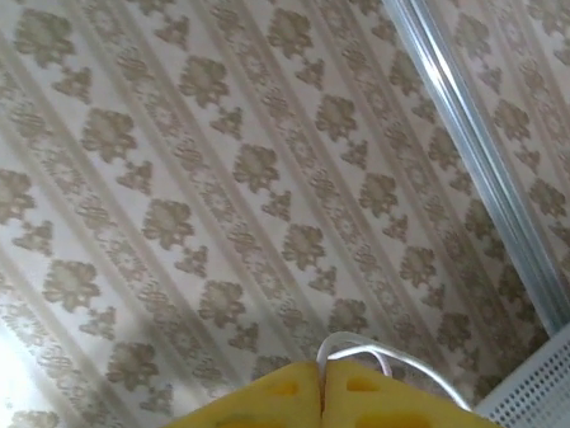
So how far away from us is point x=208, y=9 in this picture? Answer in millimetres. 658 millimeters
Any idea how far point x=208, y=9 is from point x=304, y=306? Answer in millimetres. 437 millimeters
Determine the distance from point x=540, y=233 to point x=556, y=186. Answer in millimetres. 122 millimeters
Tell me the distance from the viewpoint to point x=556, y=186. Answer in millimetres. 697 millimeters
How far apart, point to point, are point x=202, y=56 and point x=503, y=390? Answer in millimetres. 632 millimeters
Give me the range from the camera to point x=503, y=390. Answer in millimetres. 703 millimeters
